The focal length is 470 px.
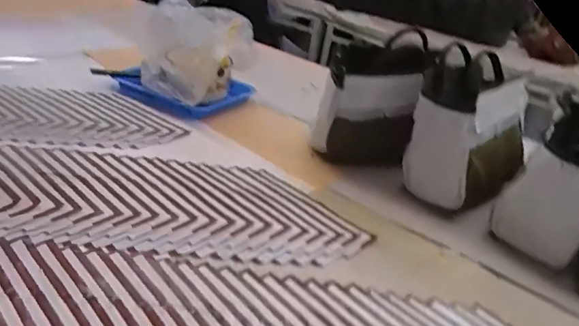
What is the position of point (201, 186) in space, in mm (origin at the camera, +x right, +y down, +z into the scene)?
(-146, 39, 778)

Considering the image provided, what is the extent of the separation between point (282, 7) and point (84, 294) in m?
1.881

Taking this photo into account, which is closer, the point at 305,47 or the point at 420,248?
the point at 420,248

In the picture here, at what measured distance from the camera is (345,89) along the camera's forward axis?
2.545ft

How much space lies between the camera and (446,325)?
0.540 meters

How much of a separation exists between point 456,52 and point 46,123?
74.8 cm

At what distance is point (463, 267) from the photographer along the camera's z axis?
0.658m

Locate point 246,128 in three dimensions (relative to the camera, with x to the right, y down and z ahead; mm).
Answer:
(-96, -77, 1046)

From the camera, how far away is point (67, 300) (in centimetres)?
50.2

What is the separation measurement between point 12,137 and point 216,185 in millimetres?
379

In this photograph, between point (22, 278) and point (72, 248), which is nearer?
point (22, 278)

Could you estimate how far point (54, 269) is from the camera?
53.8cm

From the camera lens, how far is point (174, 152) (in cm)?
90.3

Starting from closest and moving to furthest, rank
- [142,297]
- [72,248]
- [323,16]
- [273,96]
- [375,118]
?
[142,297], [72,248], [375,118], [273,96], [323,16]

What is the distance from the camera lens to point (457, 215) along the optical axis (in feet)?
2.610

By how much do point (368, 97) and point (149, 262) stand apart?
17.28 inches

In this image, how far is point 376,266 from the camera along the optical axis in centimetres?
63.9

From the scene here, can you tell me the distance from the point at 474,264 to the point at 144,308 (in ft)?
1.466

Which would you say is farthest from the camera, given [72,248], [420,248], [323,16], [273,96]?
[323,16]

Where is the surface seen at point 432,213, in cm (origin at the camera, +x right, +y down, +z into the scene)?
(24.1, 8.4, 79.1)

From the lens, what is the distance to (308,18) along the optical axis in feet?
7.653

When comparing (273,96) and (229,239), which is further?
(273,96)

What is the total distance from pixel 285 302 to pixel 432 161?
0.347 metres
